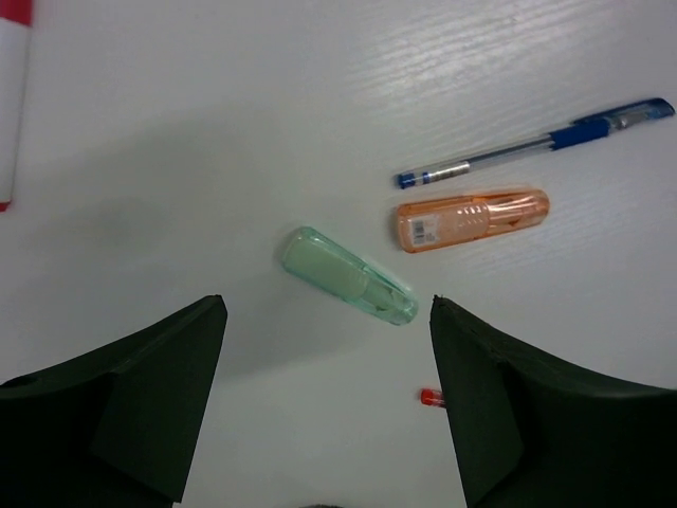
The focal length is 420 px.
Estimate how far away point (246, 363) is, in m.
0.255
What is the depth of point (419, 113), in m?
0.214
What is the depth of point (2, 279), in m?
0.228
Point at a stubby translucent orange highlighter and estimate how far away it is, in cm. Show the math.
Pixel: (450, 221)
Edge pixels: (397, 230), (549, 206)
Size in the image = √((549 - 397)² + (230 - 206)²) = 154 px
Actual size ≈ 8.6 cm
Distance from the camera = focal length × actual size / size in the image = 420 × 8.6 / 154 = 23.5 cm
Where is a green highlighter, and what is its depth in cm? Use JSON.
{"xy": [313, 258], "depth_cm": 23.1}
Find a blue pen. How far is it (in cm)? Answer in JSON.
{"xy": [590, 127], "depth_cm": 21.5}
